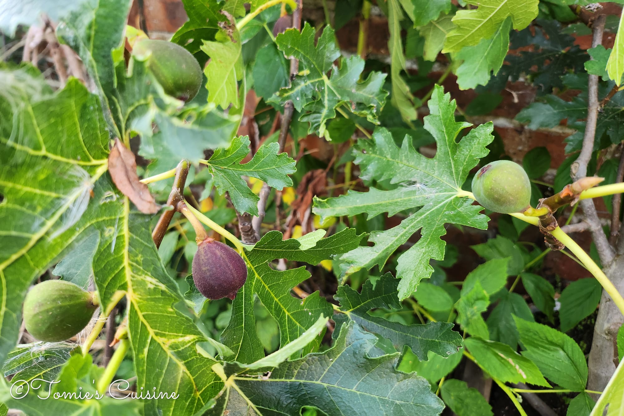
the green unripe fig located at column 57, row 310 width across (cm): 4
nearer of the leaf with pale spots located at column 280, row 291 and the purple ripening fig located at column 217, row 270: purple ripening fig
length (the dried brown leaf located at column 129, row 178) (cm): 5
